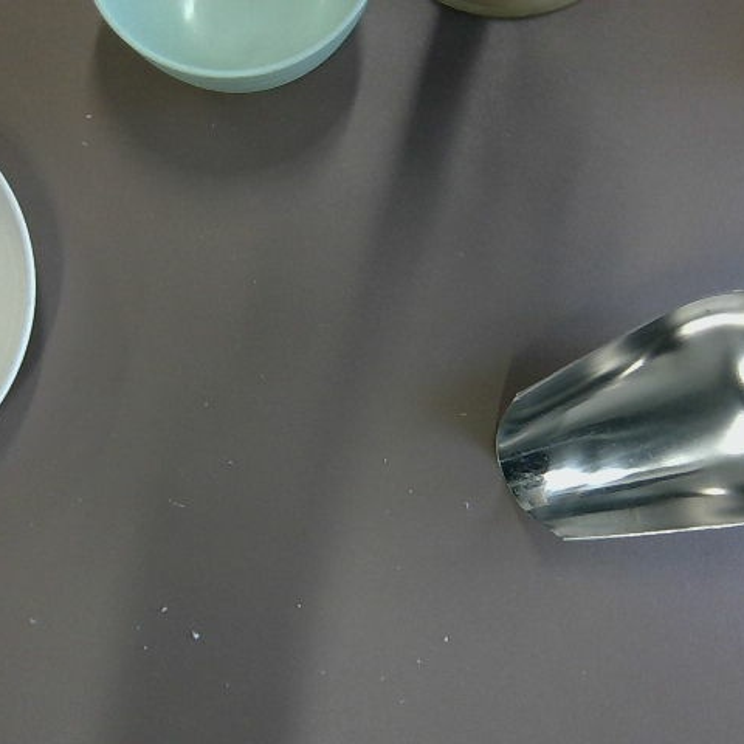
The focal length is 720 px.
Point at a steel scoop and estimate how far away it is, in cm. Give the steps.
Position in the image: (678, 427)
Edge pixels: (650, 323), (669, 530)
Size in pixels = sqrt((669 - 650)**2 + (530 - 323)**2) = 208 px
Actual size ~ 9.6 cm
Distance = focal length * actual size / size in pixels = 720 * 9.6 / 208 = 33.2 cm
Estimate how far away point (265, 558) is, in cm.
34.5
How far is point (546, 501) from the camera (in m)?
0.336
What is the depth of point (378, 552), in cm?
34.4
